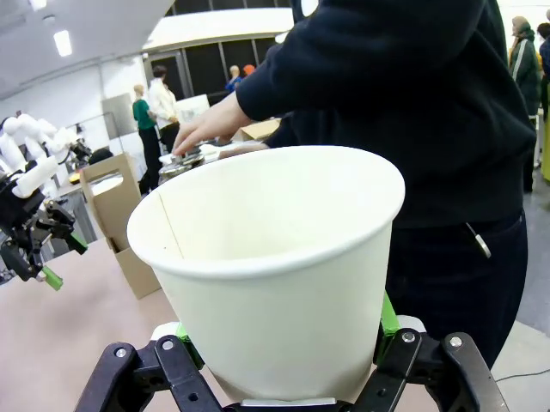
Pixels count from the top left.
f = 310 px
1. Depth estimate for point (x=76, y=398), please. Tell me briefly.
In camera coordinates, point (x=76, y=398) has a depth of 28.6 centimeters.
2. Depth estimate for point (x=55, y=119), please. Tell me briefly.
In camera coordinates, point (x=55, y=119) has a depth of 480.3 centimeters.
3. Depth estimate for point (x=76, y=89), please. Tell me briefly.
In camera coordinates, point (x=76, y=89) has a depth of 490.1 centimeters.
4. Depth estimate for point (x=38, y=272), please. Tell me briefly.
In camera coordinates, point (x=38, y=272) has a depth of 34.7 centimeters.
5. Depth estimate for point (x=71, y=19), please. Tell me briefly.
In camera coordinates, point (x=71, y=19) has a depth of 257.3 centimeters.
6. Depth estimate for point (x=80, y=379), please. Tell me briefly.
In camera coordinates, point (x=80, y=379) has a depth of 31.7 centimeters.
